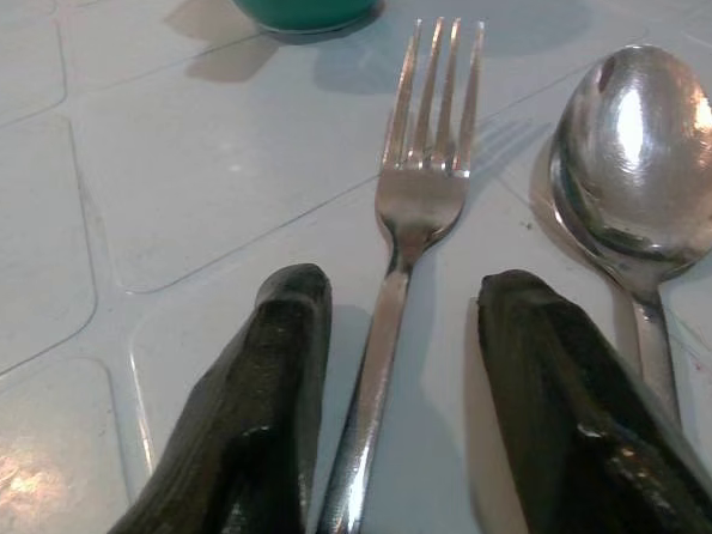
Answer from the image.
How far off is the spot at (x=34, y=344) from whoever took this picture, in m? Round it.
0.11
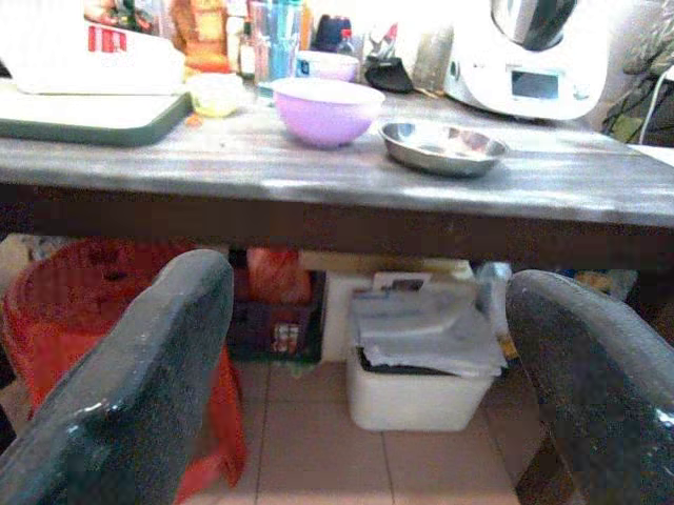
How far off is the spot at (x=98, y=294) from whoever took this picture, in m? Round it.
0.65
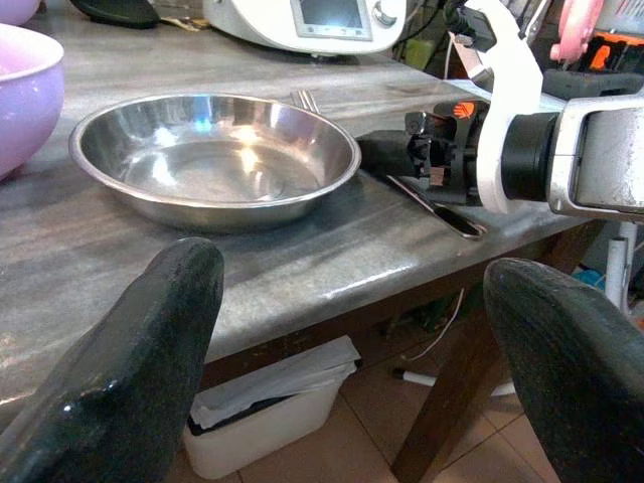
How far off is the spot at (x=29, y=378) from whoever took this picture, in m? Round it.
0.14
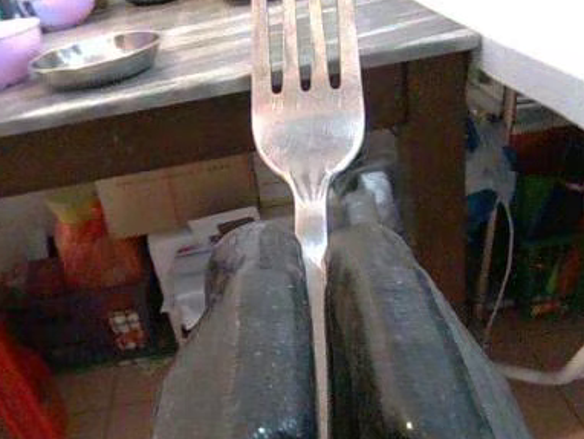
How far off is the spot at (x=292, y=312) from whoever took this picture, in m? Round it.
0.07
